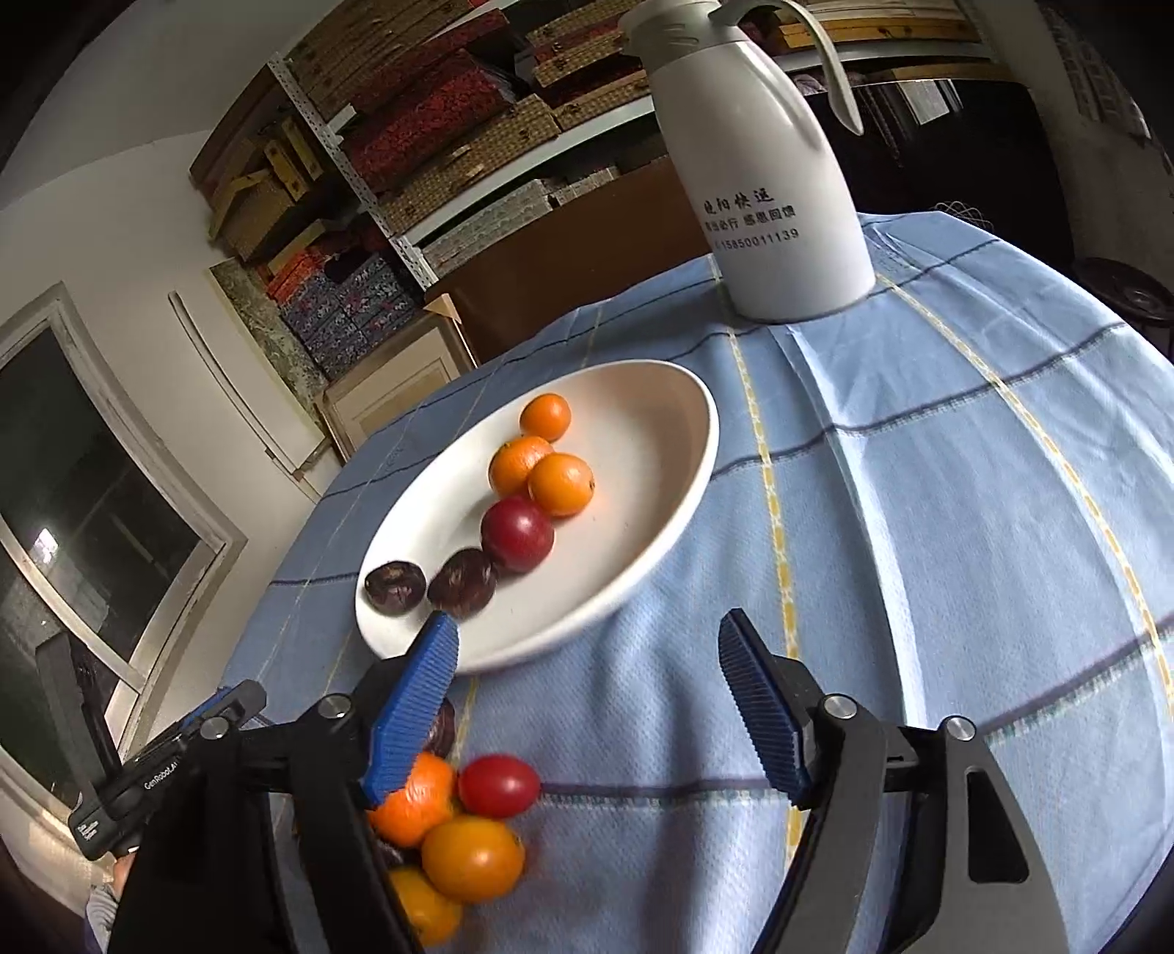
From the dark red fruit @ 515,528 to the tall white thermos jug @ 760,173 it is 298 mm.
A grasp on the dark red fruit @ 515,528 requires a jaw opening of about 40 mm.
